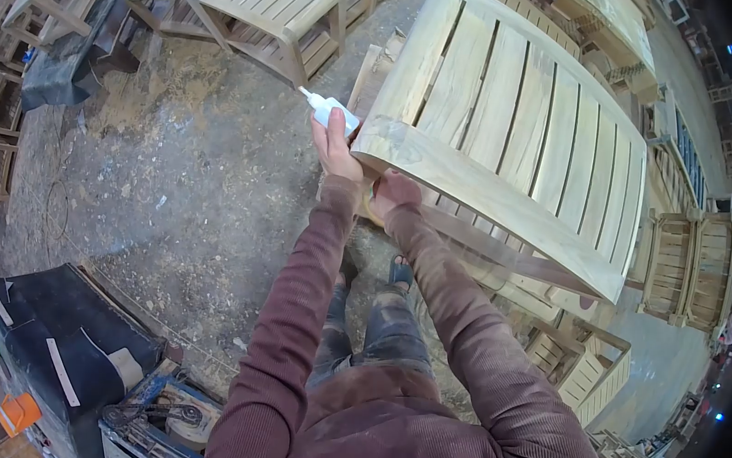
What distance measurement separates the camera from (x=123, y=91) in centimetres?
100.4

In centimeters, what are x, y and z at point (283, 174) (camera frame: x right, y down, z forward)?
(-34.5, -22.8, 114.3)

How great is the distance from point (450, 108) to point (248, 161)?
1050mm

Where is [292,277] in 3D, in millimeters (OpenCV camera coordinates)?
(-74, 50, 278)

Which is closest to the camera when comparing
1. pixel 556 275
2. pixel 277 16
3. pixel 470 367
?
pixel 470 367

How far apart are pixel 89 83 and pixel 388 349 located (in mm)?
1665

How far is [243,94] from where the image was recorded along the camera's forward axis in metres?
1.104

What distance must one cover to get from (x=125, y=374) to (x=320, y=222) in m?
1.216

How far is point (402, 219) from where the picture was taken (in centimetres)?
43.1

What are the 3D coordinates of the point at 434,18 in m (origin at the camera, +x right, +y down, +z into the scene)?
(0.093, -0.253, 0.269)

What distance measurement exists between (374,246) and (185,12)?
150.3 cm

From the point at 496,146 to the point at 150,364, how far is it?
1.506 meters

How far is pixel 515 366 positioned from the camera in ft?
0.717

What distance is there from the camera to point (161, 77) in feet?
3.353

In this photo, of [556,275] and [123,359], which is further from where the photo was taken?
[123,359]

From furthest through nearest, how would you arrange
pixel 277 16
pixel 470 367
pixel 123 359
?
pixel 123 359, pixel 277 16, pixel 470 367

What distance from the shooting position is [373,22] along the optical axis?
1.158 m

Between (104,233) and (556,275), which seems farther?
(104,233)

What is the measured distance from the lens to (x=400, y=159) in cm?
26.8

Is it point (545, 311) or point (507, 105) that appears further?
point (545, 311)

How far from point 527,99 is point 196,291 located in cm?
138.5

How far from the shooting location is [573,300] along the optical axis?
2.690ft

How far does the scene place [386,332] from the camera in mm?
568
